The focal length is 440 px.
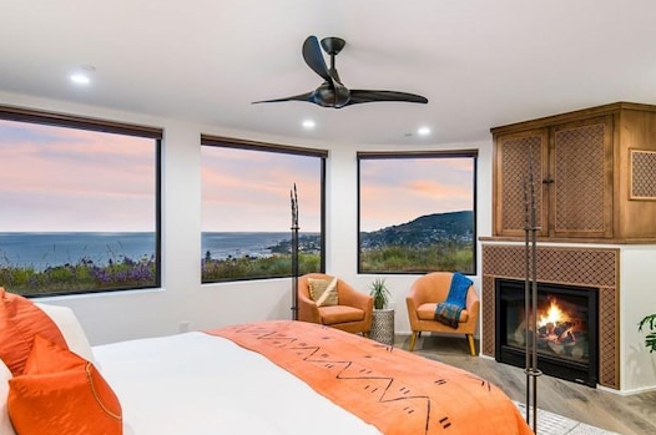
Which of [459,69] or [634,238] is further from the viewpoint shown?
[634,238]

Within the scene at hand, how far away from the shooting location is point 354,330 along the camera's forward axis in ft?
15.7

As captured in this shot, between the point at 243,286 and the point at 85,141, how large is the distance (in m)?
2.15

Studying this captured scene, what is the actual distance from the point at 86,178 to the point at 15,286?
113cm

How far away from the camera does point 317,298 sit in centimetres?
502

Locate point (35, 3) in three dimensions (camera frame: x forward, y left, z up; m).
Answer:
(2.24, 1.43, 1.05)

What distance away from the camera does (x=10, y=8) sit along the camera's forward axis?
2293 mm

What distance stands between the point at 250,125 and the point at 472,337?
131 inches

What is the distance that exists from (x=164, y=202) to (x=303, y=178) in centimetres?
180

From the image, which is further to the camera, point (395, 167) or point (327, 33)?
point (395, 167)

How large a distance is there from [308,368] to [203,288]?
2921 mm

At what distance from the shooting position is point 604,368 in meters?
3.68

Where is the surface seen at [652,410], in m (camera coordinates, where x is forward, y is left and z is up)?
(3.19, -2.46, -1.46)

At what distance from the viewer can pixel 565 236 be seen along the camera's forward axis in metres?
4.07

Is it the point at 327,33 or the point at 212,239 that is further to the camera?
the point at 212,239

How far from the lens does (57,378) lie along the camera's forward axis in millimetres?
1279

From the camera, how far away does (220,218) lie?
5.16 metres

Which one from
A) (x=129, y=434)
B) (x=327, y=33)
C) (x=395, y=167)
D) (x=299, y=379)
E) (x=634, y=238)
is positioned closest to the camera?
(x=129, y=434)

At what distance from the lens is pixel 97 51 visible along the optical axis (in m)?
2.82

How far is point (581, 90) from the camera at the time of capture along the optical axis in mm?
3385

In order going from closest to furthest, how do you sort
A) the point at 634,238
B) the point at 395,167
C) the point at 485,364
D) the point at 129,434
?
1. the point at 129,434
2. the point at 634,238
3. the point at 485,364
4. the point at 395,167

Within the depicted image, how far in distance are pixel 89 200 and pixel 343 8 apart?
3313 mm

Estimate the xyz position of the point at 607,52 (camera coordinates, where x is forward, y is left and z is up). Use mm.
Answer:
(2674, -1737, 1019)
